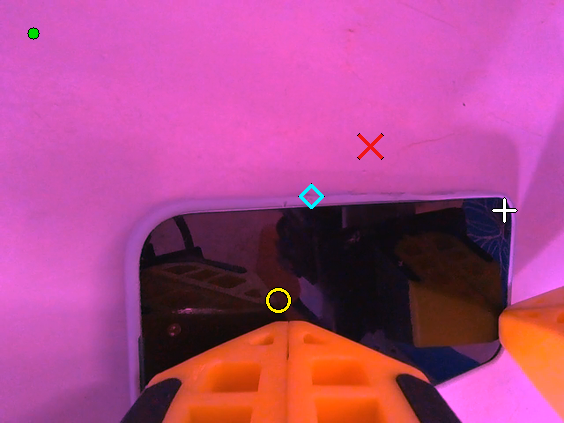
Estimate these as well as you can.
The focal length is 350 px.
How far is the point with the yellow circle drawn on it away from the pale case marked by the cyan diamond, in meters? Roughly 0.032 meters.
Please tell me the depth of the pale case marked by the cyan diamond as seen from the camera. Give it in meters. Roughly 0.105 meters.
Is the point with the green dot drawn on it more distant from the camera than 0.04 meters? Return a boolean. True
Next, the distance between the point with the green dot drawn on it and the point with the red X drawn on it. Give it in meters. Roughly 0.094 meters.
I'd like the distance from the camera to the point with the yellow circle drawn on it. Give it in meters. Roughly 0.096 meters.
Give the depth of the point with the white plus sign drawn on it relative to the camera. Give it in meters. Roughly 0.146 meters.
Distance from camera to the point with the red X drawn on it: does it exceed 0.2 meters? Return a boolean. False
